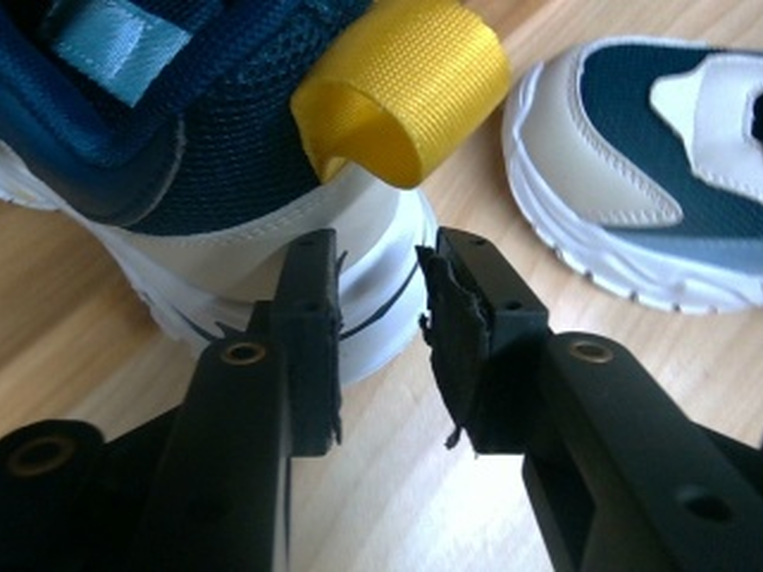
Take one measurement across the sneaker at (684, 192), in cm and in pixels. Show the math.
True size ≈ 8.9 cm
Endpoints: (671, 309), (701, 46)
Size in the image = √((701 - 671)² + (309 - 46)²) = 265 px
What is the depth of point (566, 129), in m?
0.16
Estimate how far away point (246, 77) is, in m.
0.10
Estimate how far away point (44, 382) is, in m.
0.15
